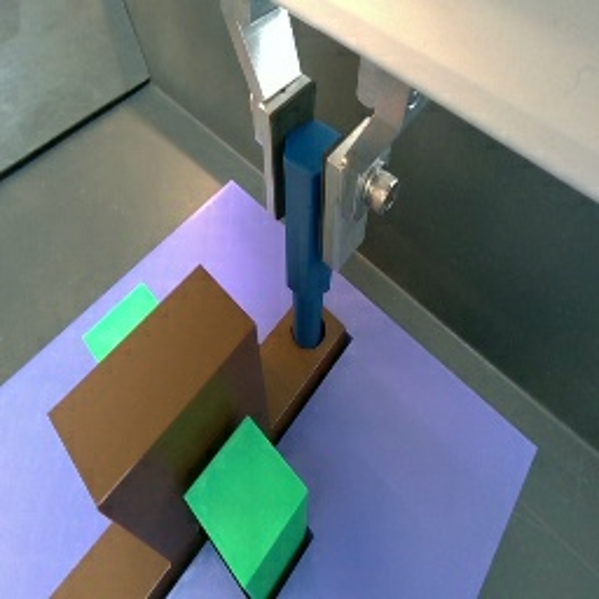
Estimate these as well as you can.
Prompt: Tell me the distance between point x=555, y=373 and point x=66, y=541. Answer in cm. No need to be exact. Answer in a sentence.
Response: They're about 29 cm apart.

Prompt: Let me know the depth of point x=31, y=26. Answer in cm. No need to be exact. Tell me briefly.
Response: Roughly 37 cm.

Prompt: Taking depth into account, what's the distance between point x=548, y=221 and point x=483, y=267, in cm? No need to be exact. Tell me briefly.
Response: approx 4 cm

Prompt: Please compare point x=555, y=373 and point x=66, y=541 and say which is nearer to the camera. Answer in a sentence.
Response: Point x=66, y=541 is closest.

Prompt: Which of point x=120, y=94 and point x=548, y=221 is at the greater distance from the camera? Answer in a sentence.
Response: The farther one is point x=120, y=94.

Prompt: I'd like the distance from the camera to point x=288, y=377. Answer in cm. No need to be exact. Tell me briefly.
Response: Estimated at 19 cm.

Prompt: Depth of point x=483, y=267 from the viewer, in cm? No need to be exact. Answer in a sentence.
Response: It's roughly 24 cm from the lens.

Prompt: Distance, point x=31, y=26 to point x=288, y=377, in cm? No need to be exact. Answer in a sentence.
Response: I'd say 41 cm.

